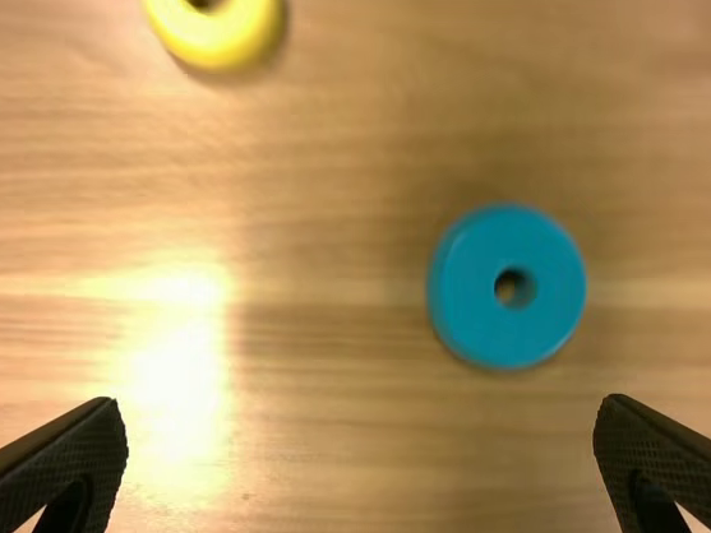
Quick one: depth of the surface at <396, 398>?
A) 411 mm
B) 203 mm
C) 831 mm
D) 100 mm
B)
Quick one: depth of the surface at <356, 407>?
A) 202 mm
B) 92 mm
A)
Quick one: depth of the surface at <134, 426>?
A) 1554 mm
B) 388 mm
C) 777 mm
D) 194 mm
D)
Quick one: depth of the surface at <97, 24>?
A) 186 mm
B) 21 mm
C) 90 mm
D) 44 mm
A)
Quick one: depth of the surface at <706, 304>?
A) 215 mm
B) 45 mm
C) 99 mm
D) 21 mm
A)
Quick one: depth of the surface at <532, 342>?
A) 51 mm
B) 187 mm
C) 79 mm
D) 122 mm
B)
